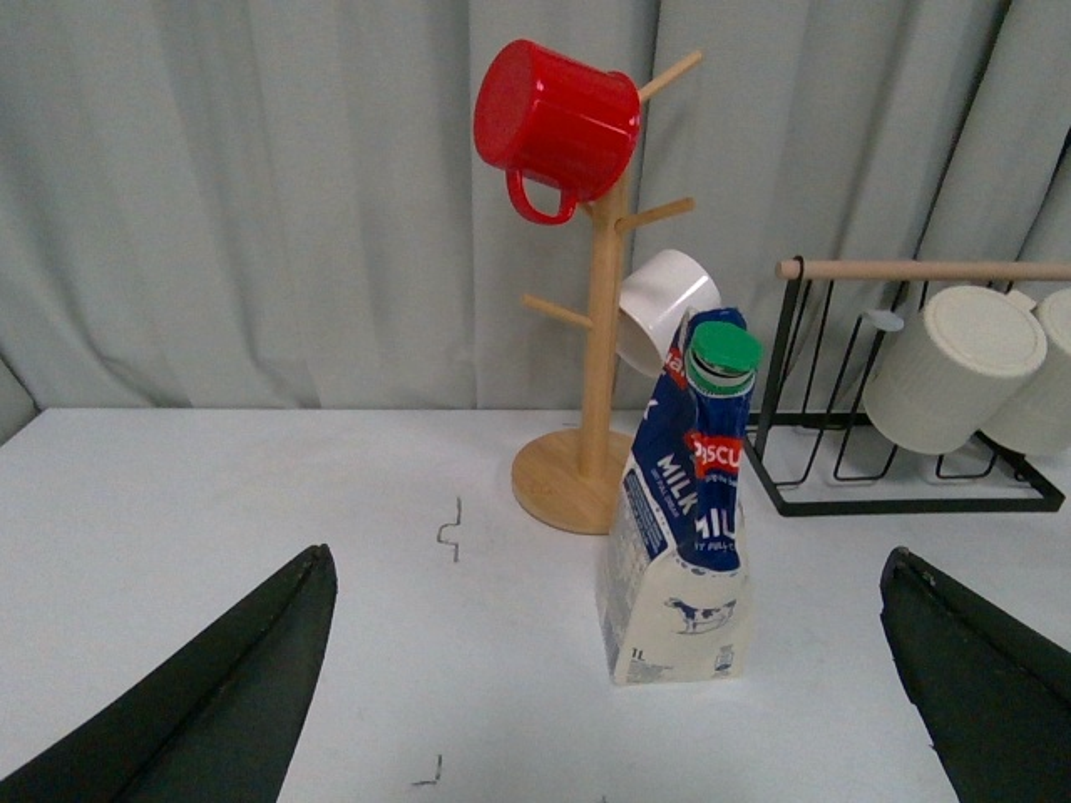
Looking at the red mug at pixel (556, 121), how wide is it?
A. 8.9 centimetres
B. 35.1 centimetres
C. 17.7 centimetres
A
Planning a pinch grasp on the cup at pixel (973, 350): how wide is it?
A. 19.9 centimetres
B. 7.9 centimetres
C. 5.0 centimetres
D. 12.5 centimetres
B
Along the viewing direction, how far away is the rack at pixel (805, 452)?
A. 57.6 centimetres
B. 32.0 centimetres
A
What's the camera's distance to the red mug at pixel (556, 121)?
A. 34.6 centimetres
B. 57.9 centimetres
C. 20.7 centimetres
A
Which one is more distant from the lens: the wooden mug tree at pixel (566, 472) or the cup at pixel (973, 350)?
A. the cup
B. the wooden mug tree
B
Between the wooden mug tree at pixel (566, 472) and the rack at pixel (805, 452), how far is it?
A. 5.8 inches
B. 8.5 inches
B
